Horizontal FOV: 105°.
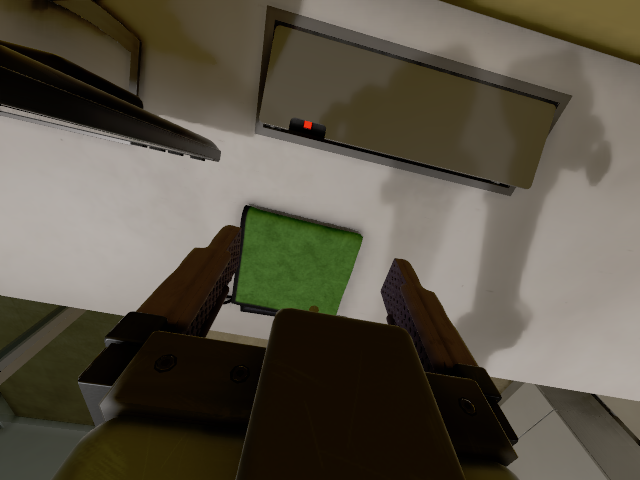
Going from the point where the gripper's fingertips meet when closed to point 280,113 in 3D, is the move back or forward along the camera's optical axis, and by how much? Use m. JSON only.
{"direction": "forward", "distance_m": 0.146}

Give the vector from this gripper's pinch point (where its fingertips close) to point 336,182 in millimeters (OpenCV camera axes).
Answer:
(28, -102, 222)

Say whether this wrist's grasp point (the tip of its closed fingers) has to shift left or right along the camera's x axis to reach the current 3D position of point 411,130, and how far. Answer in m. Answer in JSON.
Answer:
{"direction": "right", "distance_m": 0.120}

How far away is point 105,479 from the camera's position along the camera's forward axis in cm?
4.1

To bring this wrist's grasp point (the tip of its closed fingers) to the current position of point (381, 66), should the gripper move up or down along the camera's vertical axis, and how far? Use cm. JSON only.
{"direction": "up", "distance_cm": 22.7}

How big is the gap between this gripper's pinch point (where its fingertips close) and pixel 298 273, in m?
0.28

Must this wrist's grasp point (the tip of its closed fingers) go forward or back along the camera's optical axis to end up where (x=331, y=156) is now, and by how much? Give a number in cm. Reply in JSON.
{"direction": "forward", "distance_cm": 20.4}

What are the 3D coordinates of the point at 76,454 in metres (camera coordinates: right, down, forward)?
(-0.043, 0.037, 0.043)

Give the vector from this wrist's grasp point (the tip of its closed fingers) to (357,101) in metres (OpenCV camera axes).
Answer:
(0.049, -0.186, 0.150)

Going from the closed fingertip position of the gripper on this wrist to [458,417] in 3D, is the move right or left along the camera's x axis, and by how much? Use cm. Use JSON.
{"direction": "right", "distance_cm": 3.8}

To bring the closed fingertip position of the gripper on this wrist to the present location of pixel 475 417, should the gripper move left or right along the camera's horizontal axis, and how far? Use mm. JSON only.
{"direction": "right", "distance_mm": 43}

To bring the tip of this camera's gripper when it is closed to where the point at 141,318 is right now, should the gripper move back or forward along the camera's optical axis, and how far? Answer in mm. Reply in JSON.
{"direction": "back", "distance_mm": 80}

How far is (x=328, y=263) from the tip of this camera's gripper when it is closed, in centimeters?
26.9

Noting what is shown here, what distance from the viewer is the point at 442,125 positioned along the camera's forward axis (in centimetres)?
31.9

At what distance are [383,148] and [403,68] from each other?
0.10m

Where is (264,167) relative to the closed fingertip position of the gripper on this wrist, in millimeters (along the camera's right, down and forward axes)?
(-80, -122, 213)

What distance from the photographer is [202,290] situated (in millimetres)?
97

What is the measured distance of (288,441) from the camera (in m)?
0.03

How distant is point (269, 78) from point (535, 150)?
0.36 m

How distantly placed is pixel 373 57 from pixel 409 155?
0.412 ft
